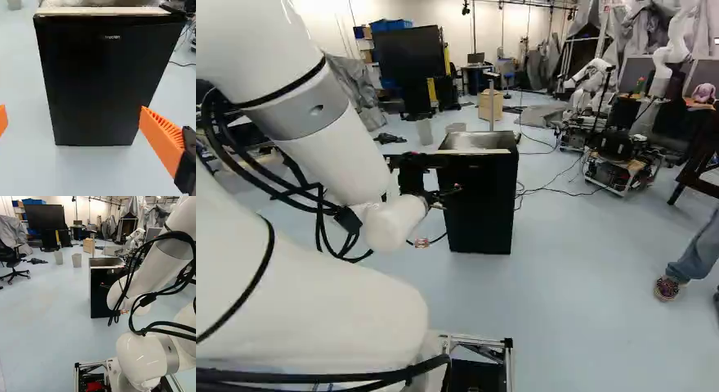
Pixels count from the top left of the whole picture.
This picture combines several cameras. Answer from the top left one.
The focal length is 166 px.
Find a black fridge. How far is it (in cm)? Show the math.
Position in the image: (103, 73)
Edges: (41, 65), (166, 63)
Span in the image = √((166 - 41)² + (65 - 63)²) = 125 px
Actual span ≈ 45.0 cm
Distance = focal length × actual span / span in the image = 166 × 45.0 / 125 = 59.8 cm
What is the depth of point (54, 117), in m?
0.81
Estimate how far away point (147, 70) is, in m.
0.62
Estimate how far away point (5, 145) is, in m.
0.98
